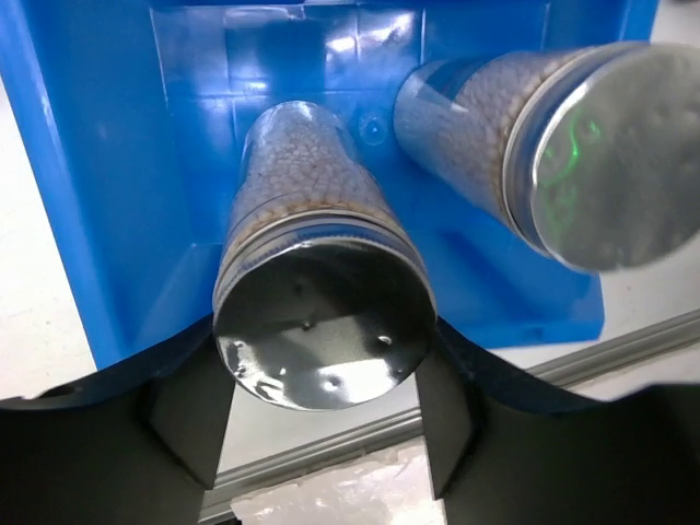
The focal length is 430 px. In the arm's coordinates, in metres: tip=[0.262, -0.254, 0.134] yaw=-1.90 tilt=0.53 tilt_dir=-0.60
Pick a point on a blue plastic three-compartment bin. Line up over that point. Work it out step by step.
Blue plastic three-compartment bin: pixel (137, 95)
Going straight down, the gripper lands at: (326, 314)
Error right in the image ~ -0.073 m
Error up in the image ~ 0.071 m
Image right, in the arm's axes = (cos(yaw), sin(yaw)) = (cos(-1.90), sin(-1.90)) = (-0.323, -0.946)
Image up, in the arm's axes = (-sin(yaw), cos(yaw)) = (0.946, -0.323)
Move = error right * image right + error up * image up = -0.073 * (-0.323, -0.946) + 0.071 * (0.946, -0.323) = (0.091, 0.046) m
New position = tip + move = (0.262, -0.254) + (0.091, 0.046) = (0.353, -0.208) m
Length of the move = sqrt(0.091**2 + 0.046**2) = 0.102 m
Lined up before moving (within 0.02 m)? 0.102 >= 0.02, so no
